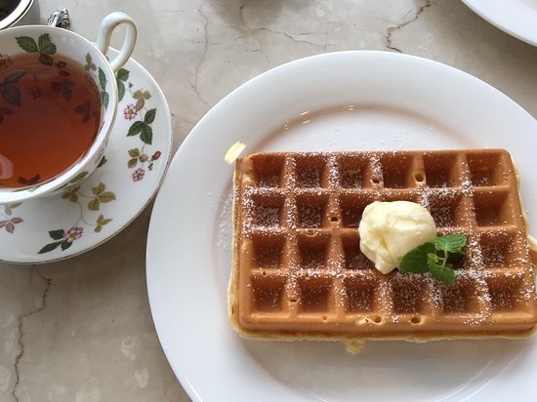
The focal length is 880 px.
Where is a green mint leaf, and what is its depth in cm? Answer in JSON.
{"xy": [417, 259], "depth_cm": 51.4}
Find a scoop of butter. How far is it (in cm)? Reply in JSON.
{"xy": [393, 231], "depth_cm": 51.6}
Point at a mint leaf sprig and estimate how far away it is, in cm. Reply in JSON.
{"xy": [435, 258], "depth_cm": 50.8}
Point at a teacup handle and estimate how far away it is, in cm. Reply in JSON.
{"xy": [107, 35], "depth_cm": 55.7}
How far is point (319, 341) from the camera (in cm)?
54.3
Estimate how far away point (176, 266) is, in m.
0.555
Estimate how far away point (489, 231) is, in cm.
54.0
